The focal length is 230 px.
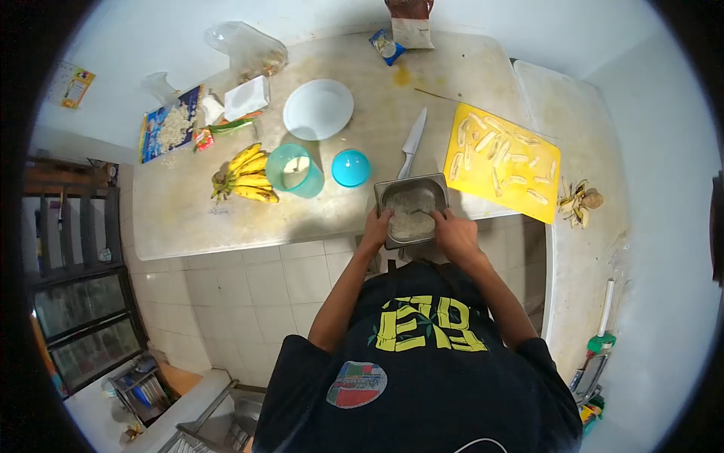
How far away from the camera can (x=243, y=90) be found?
58.5 cm

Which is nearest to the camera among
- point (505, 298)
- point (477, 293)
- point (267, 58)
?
point (505, 298)

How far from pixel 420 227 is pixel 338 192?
25.5 cm

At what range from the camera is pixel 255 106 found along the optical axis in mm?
604

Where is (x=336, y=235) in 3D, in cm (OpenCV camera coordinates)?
(-11.3, 1.8, 67.7)

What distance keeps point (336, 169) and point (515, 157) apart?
22.59 inches

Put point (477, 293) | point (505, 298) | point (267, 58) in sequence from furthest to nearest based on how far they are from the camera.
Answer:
point (267, 58) → point (477, 293) → point (505, 298)

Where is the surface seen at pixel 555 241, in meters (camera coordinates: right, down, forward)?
(0.655, 0.045, 0.647)

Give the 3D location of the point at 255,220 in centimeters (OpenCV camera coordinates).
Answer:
(-37.8, -2.6, 66.8)

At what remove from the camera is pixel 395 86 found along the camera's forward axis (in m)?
0.645

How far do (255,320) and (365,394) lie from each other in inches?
57.31

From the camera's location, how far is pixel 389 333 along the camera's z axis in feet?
1.076

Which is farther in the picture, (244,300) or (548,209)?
(244,300)

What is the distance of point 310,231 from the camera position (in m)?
0.659

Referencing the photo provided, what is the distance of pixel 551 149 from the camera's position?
2.027 feet

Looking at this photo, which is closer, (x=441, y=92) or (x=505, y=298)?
(x=505, y=298)

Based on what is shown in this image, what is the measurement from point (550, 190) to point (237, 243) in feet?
3.509

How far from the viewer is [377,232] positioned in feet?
1.689

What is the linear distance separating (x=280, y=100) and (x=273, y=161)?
31.4cm

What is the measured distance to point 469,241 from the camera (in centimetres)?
44.4

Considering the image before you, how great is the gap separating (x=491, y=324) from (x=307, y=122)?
2.293ft

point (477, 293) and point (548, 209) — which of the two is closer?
point (477, 293)

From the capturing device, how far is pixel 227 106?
58.8 centimetres
